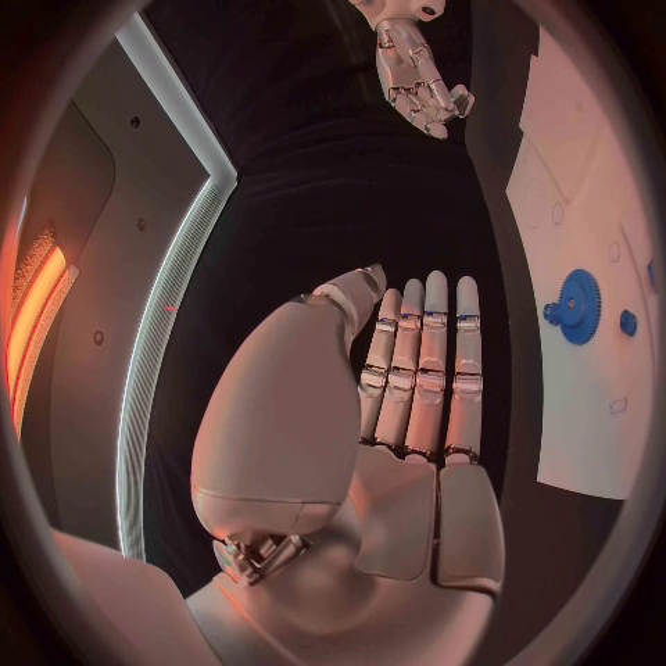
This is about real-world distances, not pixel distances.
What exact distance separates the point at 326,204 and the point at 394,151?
18.15 inches

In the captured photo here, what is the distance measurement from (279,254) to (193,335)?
0.712m

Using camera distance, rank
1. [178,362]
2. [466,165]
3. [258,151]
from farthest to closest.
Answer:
[258,151], [178,362], [466,165]

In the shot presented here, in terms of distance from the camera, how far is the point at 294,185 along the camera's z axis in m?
1.053

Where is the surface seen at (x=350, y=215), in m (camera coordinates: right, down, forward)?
(0.066, -0.452, 0.837)

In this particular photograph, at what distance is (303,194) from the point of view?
39.20 inches

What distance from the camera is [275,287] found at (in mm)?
888

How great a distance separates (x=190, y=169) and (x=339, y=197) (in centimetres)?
128.1

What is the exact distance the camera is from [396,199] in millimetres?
771

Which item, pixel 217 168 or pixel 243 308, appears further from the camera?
pixel 217 168

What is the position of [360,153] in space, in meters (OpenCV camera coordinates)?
(0.137, -0.846, 0.911)

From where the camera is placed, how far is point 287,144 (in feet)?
3.598

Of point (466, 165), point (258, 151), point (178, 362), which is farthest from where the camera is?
point (258, 151)

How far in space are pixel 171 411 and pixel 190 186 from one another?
139.2 centimetres

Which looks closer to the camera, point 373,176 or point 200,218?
point 373,176

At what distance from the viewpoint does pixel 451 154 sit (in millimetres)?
715

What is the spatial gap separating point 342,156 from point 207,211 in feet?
3.927

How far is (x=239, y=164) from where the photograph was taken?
133.6cm

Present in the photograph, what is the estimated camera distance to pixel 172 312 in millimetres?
1086

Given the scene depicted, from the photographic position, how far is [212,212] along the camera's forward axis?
1.326 m

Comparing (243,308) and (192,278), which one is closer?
(243,308)

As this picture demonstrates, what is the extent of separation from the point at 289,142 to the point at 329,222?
769mm

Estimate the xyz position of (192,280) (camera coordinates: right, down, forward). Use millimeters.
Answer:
(-1155, -341, 1234)
